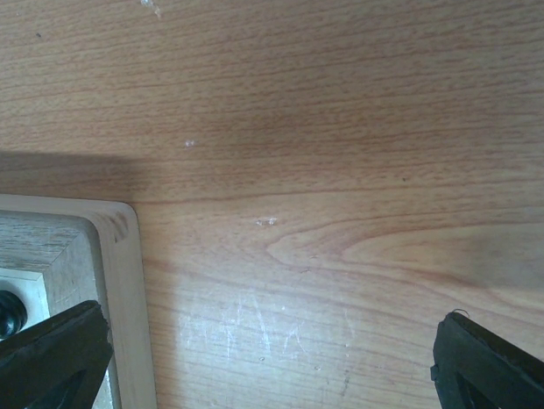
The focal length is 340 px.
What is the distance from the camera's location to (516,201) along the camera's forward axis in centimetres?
10.1

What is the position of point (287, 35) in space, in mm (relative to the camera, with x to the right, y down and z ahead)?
(5, -52, 105)

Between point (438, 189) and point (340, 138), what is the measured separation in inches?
1.33

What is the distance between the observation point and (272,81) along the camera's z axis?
110 millimetres

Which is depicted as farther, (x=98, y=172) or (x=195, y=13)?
(x=98, y=172)

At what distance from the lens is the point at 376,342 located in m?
0.12

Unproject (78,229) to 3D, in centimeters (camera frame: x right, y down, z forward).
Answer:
(-6.3, 0.8, 11.1)

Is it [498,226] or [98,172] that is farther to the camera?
[98,172]

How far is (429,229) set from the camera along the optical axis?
0.356ft

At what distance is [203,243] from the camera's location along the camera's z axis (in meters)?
0.13

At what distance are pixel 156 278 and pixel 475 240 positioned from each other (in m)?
0.12

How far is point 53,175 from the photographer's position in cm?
13.8

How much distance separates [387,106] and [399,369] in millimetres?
91

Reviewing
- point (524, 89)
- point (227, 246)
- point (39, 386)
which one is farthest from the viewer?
point (227, 246)

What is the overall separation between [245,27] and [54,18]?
2.85 inches

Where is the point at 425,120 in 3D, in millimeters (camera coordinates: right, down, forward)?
(46, -25, 102)

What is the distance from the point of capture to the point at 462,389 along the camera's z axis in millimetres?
81

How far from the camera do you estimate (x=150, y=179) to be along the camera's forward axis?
0.13m

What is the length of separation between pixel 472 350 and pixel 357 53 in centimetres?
8.4

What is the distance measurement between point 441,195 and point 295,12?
0.07 m

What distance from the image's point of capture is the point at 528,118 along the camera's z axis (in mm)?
96

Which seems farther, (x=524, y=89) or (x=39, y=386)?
(x=524, y=89)

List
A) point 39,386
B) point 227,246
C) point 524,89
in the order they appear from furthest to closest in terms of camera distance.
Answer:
point 227,246
point 524,89
point 39,386
